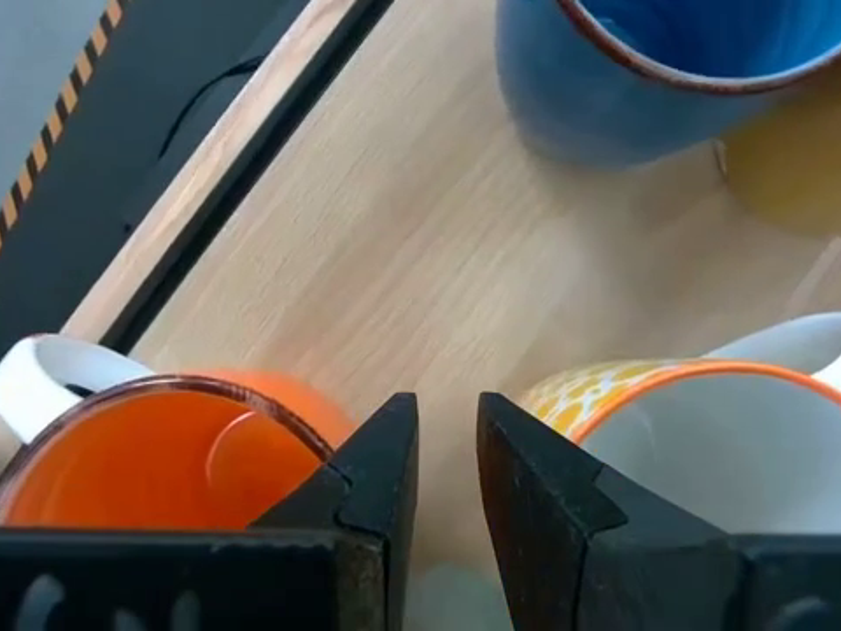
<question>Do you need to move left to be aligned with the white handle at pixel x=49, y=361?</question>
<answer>Yep</answer>
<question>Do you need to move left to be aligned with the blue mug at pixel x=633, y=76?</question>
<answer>Nope</answer>
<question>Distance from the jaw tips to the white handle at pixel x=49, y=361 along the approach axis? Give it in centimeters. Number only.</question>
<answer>3.6</answer>
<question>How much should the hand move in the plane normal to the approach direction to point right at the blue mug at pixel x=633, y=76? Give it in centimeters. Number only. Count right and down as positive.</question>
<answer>(4.1, -6.4)</answer>
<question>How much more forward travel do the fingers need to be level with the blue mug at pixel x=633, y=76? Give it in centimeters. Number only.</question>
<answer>3.9</answer>
